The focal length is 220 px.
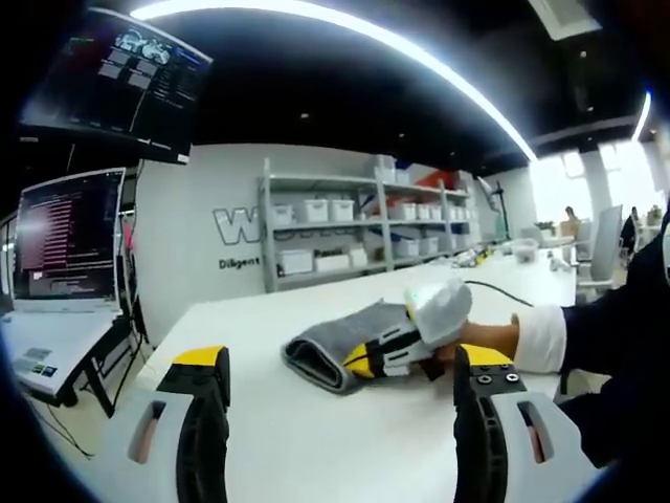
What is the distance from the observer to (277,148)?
298.8 centimetres

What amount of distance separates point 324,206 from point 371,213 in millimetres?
1292

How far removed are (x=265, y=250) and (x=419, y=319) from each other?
107.88 inches

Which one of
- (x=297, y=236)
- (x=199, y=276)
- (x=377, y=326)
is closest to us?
(x=377, y=326)

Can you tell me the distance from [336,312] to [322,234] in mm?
2594

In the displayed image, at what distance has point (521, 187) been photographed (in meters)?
4.513

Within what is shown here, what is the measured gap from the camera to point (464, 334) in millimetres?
236

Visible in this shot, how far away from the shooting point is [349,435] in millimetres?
173

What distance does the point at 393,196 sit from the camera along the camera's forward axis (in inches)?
149.11

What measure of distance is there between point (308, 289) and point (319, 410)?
887 mm

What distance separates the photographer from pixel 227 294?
2.516 m

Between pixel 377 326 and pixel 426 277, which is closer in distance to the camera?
pixel 377 326

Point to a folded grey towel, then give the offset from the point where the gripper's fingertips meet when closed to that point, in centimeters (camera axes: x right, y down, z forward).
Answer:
(334,348), offset (-0.6, 12.2, 23.5)

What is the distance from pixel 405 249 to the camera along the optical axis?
3.331 metres

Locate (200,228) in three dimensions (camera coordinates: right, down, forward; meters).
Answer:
(-1.745, -0.254, 2.386)

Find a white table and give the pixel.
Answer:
[314, 440]

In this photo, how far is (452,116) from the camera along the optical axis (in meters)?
2.780

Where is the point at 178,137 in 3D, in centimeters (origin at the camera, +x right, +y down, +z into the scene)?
(-35.2, -24.3, 34.2)

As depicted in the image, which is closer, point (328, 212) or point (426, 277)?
point (426, 277)
